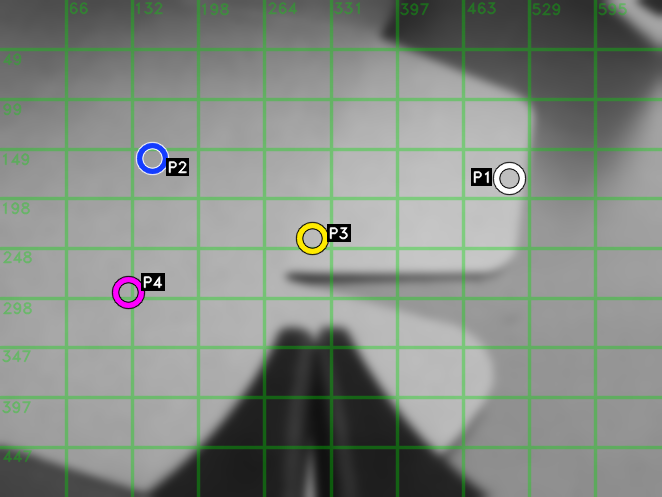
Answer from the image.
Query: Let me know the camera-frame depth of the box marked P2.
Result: Approx. 31.5 centimetres
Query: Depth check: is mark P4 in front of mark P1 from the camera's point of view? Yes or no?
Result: Yes
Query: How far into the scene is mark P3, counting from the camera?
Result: Approx. 29.4 centimetres
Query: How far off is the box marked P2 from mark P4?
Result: Approx. 7.6 centimetres
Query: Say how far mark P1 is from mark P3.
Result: Approx. 10.4 centimetres
